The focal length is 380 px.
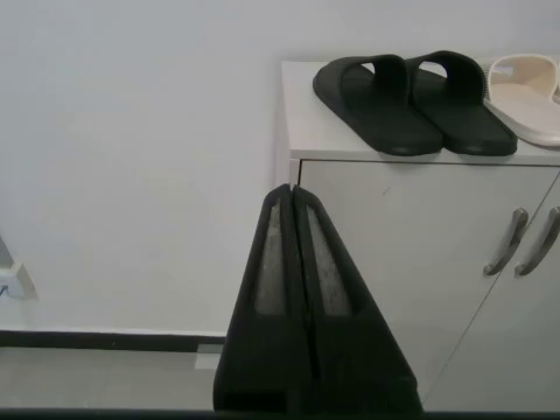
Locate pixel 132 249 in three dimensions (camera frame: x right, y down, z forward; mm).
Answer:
(-278, 73, 703)

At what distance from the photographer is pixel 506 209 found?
0.357 meters

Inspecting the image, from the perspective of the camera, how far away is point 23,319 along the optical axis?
2.671ft

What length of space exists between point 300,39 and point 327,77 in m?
0.168

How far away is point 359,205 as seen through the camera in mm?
340

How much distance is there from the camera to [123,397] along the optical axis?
2.661 feet

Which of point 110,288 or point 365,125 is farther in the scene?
point 110,288

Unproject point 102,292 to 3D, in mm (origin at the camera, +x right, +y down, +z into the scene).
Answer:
(-370, 170, 770)

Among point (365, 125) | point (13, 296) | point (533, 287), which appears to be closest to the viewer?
point (365, 125)

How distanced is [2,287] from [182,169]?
469 millimetres

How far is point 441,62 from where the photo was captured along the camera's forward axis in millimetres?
379

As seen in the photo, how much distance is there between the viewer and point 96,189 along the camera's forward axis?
62.2 centimetres

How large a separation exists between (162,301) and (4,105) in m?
0.461

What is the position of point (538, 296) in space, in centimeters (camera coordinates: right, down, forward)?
(28.9, 9.7, 43.8)

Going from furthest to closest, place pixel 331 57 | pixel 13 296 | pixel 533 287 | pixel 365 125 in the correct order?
pixel 13 296 > pixel 331 57 > pixel 533 287 > pixel 365 125

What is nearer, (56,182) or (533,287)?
(533,287)

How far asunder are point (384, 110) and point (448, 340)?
0.309 meters

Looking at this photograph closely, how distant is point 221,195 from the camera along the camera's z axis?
638mm

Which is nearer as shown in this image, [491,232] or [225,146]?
[491,232]

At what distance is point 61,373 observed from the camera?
2.724ft

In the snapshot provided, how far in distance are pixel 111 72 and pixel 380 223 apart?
415mm

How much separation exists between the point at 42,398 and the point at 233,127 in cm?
72.6

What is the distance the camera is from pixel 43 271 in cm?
72.8
